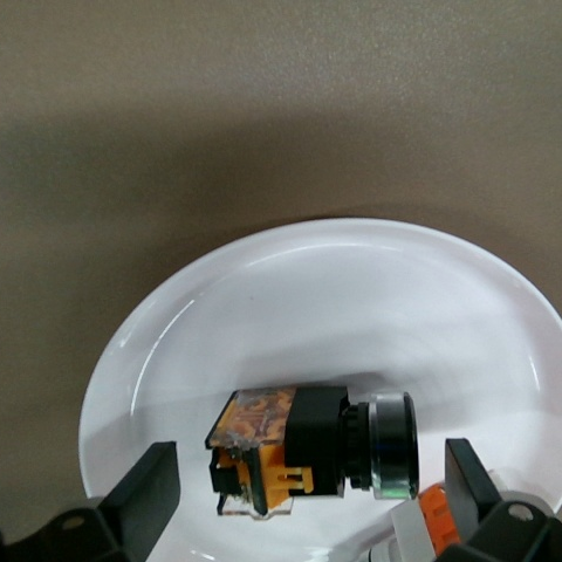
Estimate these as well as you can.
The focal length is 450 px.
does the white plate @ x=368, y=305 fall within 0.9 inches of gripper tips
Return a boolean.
false

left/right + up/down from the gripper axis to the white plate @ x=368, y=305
right: 0.8 inches, then up: 2.0 inches

